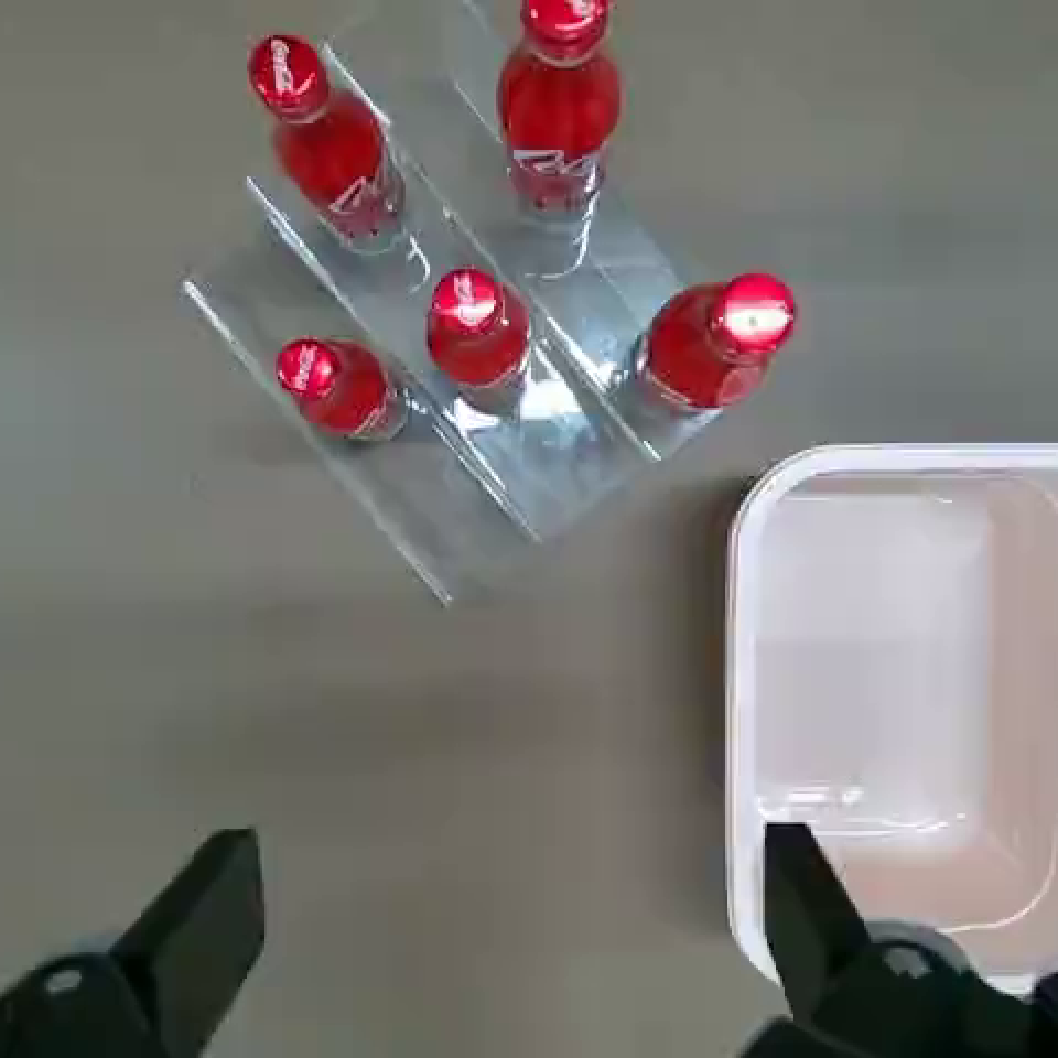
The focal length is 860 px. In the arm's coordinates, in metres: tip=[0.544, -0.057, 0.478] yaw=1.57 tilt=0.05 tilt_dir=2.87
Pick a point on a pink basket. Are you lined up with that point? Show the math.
Pink basket: pixel (746, 706)
Going straight down, the gripper lands at: (548, 566)
Offset right in the picture ≈ 0.114 m
Offset up in the picture ≈ -0.068 m
Picture right, in the arm's axes = (cos(yaw), sin(yaw)) = (cos(1.57), sin(1.57)) = (0.001, 1.000)
Picture up, in the arm's axes = (-sin(yaw), cos(yaw)) = (-1.000, 0.001)
Move = offset right × picture right + offset up × picture up = 0.114 × (0.001, 1.000) + (-0.068) × (-1.000, 0.001) = (0.068, 0.114) m
New position = tip + move = (0.544, -0.057) + (0.068, 0.114) = (0.612, 0.057) m
Distance to move = √(0.068² + 0.114²) = 0.133 m
Lined up (within 0.02 m)? 0.133 ≥ 0.02, so no
